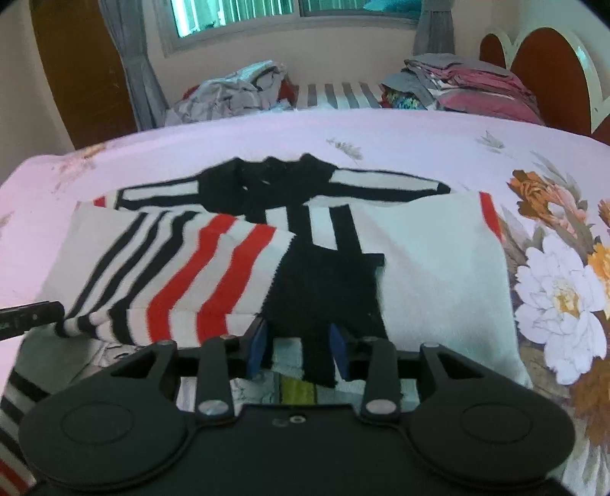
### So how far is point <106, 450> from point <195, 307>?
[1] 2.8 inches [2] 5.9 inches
[2]

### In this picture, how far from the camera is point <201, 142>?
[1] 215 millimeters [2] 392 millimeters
[2]

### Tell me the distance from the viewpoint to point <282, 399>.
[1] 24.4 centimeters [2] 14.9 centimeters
[2]

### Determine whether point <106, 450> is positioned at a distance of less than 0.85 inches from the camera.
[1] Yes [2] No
[2]

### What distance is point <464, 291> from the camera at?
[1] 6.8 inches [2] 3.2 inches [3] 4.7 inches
[1]

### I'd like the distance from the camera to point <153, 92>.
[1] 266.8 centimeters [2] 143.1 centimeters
[2]

